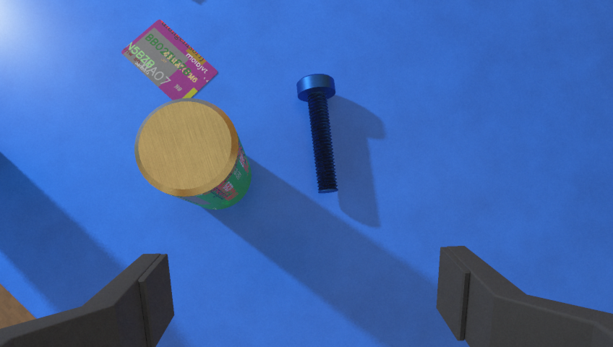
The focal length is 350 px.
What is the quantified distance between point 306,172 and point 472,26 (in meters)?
0.26

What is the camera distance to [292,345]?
1.047 feet

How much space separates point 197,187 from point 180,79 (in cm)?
18.3

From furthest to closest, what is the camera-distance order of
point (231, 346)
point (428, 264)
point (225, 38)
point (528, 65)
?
point (528, 65) > point (225, 38) > point (428, 264) > point (231, 346)

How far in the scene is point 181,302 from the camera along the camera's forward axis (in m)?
0.32

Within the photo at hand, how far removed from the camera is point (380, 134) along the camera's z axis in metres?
0.36

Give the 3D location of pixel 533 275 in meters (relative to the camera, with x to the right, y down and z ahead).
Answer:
(0.229, 0.103, 0.349)

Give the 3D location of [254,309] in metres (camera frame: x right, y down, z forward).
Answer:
(-0.049, 0.127, 0.322)

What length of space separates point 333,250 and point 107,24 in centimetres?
32.8

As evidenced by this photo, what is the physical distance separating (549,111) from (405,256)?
0.760 ft

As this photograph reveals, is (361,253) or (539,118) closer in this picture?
(361,253)

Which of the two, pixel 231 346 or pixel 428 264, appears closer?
pixel 231 346

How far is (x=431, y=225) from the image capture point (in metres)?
0.35

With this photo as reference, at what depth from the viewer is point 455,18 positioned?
15.51 inches

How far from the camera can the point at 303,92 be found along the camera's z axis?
33.4 centimetres

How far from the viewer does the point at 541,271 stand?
13.79 inches

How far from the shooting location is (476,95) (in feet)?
1.24

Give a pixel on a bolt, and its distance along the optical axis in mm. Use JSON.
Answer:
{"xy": [320, 126], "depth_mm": 329}

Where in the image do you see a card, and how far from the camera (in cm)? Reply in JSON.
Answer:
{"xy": [169, 61], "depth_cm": 35.7}

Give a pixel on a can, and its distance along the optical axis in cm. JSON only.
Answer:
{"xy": [193, 154], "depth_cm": 22.0}
